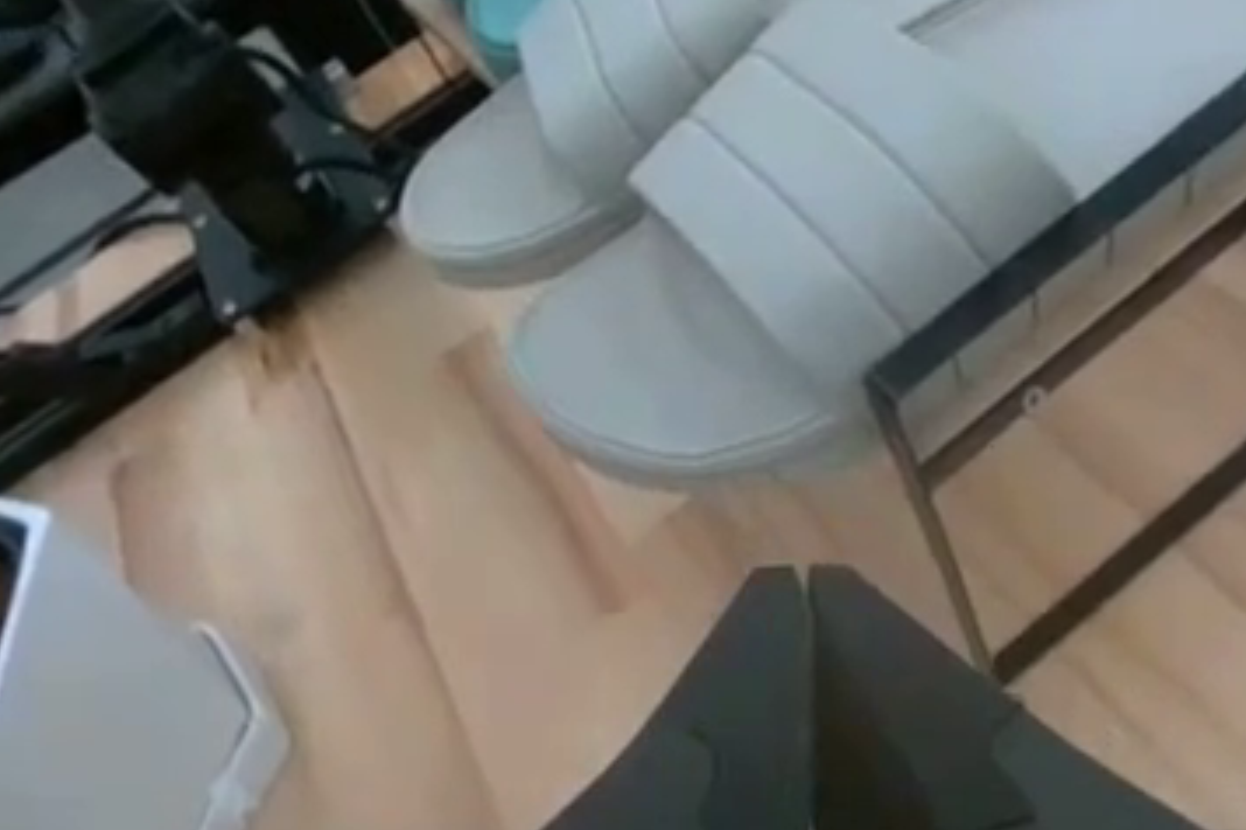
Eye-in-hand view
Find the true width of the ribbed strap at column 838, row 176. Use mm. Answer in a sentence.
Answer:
The ribbed strap at column 838, row 176 has a width of 69 mm.
